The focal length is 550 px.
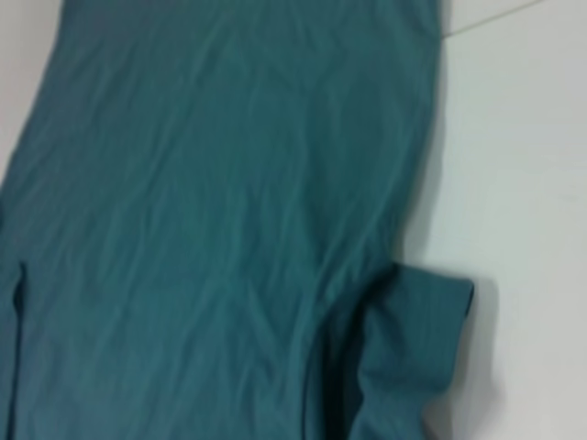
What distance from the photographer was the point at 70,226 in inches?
20.65

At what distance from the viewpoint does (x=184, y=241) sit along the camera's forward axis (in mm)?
428

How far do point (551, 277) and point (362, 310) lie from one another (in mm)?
99

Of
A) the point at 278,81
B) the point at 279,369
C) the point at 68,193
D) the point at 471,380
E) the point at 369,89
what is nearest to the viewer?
the point at 471,380

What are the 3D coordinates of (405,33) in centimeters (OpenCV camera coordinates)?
(7.5, -13.3, 39.4)

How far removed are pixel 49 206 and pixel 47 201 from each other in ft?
0.034

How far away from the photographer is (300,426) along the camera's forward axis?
0.306 m

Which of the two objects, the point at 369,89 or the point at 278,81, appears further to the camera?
the point at 278,81

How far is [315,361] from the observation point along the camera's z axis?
0.306 metres

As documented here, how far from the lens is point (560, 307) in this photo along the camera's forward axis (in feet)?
0.878

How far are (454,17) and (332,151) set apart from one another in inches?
4.73

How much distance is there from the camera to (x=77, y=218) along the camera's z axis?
0.524 metres

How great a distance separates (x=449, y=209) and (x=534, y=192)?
0.045 metres

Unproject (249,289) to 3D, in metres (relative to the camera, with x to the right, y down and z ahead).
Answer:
(-0.034, 0.045, 0.371)

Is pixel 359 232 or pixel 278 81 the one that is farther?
pixel 278 81

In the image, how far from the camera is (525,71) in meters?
0.330

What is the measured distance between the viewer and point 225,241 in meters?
0.404

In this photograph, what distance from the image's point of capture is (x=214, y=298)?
38.5 cm

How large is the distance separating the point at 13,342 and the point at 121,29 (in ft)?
1.181

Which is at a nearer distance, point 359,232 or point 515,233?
point 515,233

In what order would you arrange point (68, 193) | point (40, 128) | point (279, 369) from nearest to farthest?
1. point (279, 369)
2. point (68, 193)
3. point (40, 128)

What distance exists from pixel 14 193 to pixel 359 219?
43.9 centimetres

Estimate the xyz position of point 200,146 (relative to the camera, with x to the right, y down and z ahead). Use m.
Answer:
(-0.083, -0.064, 0.467)
